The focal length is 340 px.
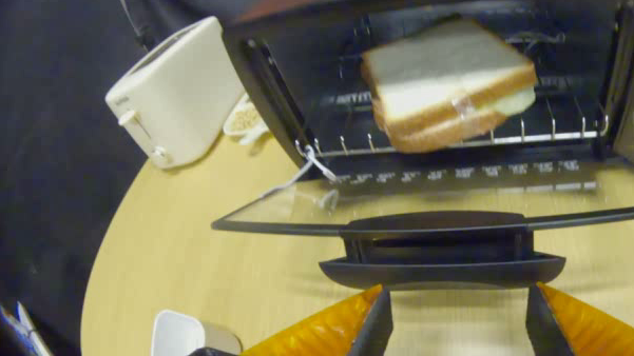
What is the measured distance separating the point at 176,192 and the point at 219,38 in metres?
0.263

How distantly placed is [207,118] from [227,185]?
130 mm

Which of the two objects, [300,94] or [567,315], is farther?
[300,94]

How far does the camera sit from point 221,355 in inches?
3.52

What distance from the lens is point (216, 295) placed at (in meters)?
0.313

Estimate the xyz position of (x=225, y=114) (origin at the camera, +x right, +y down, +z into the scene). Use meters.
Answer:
(-0.151, -0.106, 0.511)

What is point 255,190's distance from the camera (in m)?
0.389

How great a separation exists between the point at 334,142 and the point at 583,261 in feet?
0.792

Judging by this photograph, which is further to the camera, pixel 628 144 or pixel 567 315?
pixel 628 144

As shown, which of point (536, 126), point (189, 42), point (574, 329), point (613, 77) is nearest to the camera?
point (574, 329)

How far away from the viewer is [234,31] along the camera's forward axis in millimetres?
209

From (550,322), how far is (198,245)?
0.360 meters

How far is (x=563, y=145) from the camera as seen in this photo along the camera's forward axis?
0.220 m

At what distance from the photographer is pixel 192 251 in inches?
14.60

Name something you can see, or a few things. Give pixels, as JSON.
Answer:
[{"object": "white pop-up toaster", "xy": [172, 92]}, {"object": "wire rack", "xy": [560, 126]}]

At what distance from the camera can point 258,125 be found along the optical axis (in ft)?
1.442

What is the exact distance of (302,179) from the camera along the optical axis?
31.8cm

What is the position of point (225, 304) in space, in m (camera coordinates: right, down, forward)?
(-0.102, 0.135, 0.301)
